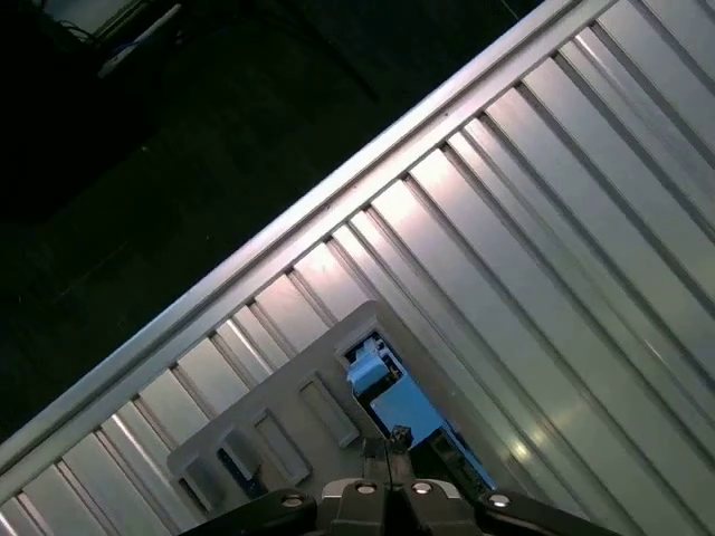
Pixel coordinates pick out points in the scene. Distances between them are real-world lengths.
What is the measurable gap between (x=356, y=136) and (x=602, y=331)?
939 mm

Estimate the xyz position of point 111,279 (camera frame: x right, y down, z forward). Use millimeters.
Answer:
(-645, 15, 1160)

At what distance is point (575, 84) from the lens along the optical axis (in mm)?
358

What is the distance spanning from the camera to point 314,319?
350 millimetres

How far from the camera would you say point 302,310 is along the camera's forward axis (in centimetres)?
35.1

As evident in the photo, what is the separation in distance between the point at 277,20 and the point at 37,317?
1.015 m

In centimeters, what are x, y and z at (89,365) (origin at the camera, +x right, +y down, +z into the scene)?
(-69.9, 24.1, 115.4)

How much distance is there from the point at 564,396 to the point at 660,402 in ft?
0.251

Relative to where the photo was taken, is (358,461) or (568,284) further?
(568,284)

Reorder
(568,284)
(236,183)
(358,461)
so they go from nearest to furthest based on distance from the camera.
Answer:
(358,461) < (568,284) < (236,183)

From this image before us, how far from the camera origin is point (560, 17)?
36.0cm

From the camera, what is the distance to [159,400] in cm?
34.8

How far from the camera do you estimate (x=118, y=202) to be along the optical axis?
1171 mm

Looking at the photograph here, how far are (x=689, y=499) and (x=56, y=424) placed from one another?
1.647 feet

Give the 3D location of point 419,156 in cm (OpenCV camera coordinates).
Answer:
(5.1, -9.5, 35.7)

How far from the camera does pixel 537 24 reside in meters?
0.358

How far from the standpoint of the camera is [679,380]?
0.345 meters

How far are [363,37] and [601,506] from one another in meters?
1.197

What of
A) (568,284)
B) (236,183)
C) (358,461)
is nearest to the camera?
(358,461)

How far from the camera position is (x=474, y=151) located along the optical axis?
1.168 ft

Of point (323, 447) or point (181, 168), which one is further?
point (181, 168)

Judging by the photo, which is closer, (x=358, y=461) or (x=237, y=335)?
(x=358, y=461)

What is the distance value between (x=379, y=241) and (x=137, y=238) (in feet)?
3.306
